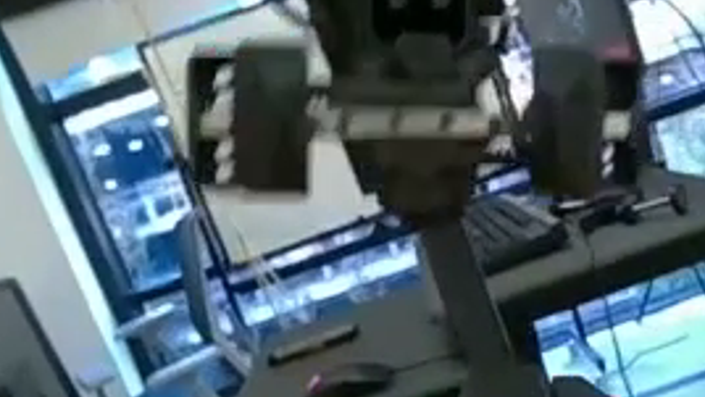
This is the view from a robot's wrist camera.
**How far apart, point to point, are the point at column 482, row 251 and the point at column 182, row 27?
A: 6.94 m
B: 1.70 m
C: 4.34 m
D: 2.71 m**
D

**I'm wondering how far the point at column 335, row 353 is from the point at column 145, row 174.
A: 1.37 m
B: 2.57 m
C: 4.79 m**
B

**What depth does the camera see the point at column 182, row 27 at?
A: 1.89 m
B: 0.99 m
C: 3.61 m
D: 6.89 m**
C

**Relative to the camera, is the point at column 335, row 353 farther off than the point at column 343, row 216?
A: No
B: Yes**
A

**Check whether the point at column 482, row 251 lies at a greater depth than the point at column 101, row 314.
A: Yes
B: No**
B

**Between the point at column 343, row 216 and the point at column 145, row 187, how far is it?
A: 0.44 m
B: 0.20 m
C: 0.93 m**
C

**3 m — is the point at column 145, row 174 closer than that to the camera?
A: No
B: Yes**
A

